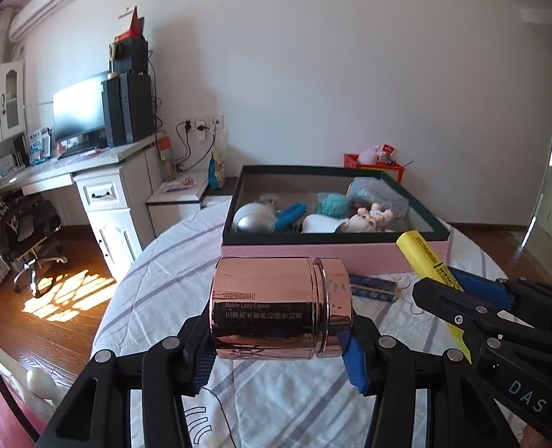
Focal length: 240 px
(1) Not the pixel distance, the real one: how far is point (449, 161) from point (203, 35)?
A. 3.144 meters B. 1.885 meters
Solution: B
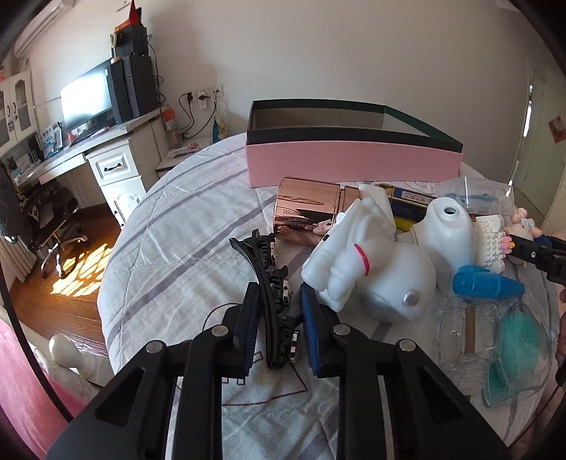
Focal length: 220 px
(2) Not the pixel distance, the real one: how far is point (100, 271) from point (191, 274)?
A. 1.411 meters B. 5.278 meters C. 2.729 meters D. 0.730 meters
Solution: A
